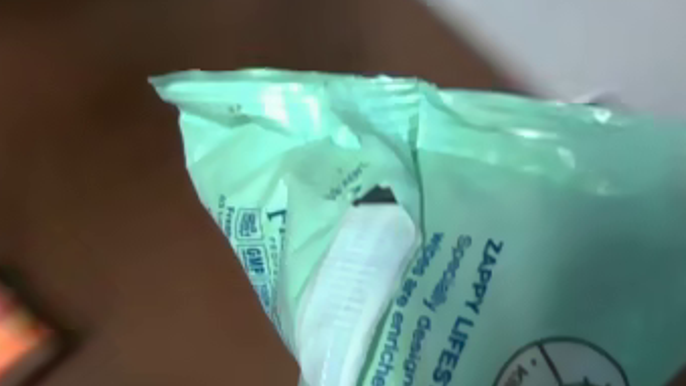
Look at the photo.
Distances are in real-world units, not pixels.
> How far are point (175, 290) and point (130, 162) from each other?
9.1 cm
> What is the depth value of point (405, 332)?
6.4 cm
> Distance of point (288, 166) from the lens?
8.0 cm
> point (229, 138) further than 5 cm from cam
yes
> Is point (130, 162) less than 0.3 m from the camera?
no
